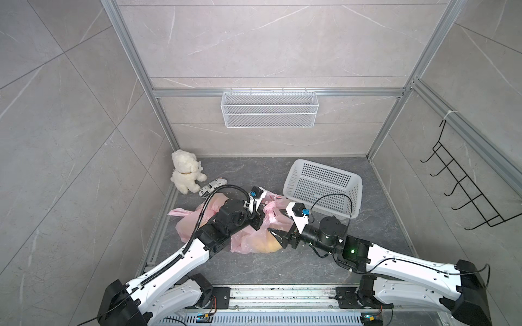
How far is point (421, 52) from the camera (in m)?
0.820
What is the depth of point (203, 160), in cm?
122.6
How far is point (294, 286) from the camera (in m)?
0.782
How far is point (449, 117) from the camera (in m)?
0.710
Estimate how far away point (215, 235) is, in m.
0.555
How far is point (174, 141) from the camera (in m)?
1.152
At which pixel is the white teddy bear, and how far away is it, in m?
(186, 175), 0.997 m
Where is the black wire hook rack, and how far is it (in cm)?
(492, 217), 59.0 cm
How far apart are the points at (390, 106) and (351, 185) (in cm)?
44.8
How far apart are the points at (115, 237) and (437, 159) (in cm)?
127.8
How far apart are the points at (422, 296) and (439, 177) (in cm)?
49.8
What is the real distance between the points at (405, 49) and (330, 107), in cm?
35.7
